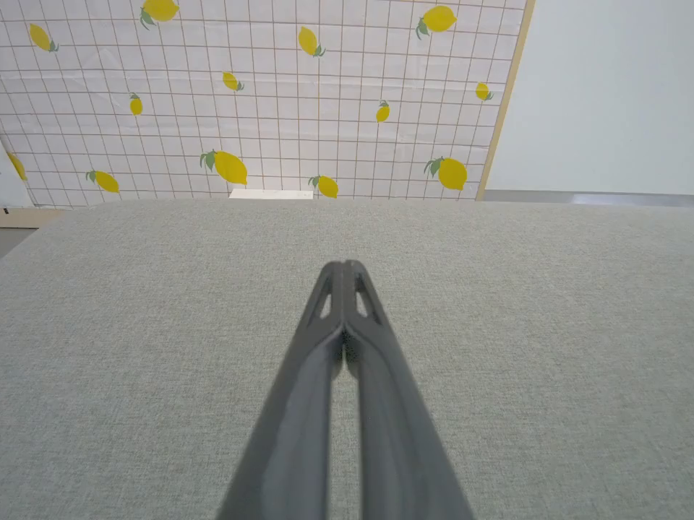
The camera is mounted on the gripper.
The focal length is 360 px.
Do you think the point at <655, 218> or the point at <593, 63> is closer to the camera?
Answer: the point at <655, 218>
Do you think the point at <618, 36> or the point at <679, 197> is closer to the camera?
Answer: the point at <618, 36>
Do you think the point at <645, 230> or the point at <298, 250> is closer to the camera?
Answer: the point at <298, 250>
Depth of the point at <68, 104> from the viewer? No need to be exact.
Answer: approx. 782 mm
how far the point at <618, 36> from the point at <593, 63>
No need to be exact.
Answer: approx. 84 mm
